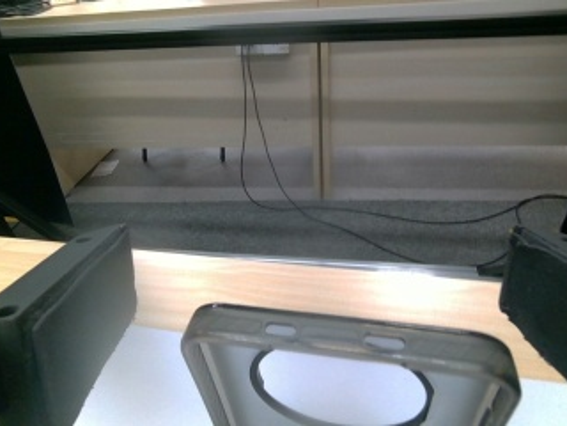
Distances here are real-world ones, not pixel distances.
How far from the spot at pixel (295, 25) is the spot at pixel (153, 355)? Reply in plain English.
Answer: 0.75m
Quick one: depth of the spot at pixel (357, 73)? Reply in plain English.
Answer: Depth: 1.24m.
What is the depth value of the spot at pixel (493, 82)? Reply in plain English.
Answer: The spot at pixel (493, 82) sits about 1.19m away.
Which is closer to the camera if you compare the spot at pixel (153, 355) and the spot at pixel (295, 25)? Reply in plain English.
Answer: It looks like the spot at pixel (153, 355) is nearer.
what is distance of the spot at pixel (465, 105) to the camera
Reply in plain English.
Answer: 1.25m from the camera.
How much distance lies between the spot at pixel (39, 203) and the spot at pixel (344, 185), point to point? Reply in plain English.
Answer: Approximately 1.17m.
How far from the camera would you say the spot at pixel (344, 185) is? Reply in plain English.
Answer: Around 1.67m.
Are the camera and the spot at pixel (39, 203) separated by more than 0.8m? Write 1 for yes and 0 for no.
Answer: 1
